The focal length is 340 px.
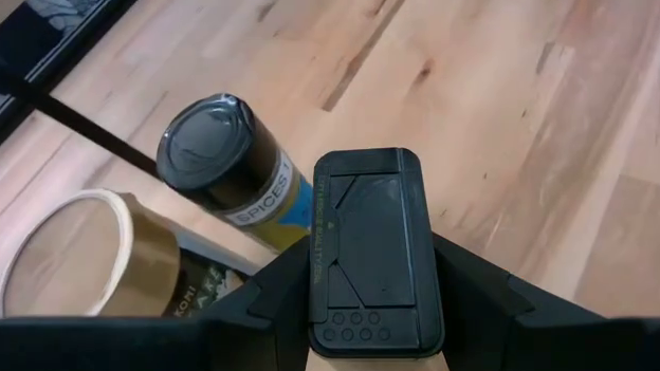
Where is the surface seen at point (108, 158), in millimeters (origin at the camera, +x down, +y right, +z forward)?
(-25, -205, 317)

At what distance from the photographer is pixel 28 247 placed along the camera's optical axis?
0.418 ft

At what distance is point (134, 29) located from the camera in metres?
0.409

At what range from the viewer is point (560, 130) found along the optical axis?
0.644 ft

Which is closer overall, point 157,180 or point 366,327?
point 366,327

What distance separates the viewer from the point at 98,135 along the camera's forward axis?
0.225m

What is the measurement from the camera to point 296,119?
264 mm

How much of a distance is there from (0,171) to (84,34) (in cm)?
18.6

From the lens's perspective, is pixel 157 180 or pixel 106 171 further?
pixel 106 171

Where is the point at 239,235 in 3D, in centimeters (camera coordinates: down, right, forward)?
(3.4, -6.2, 23.4)

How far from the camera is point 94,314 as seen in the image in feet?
0.338

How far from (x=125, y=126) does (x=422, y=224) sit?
335 mm

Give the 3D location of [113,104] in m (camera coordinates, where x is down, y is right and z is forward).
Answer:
(-0.084, -0.222, 0.353)

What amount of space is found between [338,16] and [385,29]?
5.0 cm

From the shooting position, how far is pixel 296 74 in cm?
28.6

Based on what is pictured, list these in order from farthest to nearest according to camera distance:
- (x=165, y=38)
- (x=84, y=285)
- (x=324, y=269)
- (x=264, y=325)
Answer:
1. (x=165, y=38)
2. (x=84, y=285)
3. (x=324, y=269)
4. (x=264, y=325)

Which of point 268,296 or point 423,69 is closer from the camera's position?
point 268,296

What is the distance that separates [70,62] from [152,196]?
268mm

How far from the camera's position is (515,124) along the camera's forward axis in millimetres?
207

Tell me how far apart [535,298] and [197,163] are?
0.369 feet

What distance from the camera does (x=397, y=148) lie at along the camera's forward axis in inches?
3.88

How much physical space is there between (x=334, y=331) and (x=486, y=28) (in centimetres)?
25.0

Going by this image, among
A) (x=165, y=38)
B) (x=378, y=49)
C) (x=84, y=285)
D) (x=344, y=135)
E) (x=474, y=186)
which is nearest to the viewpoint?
(x=84, y=285)
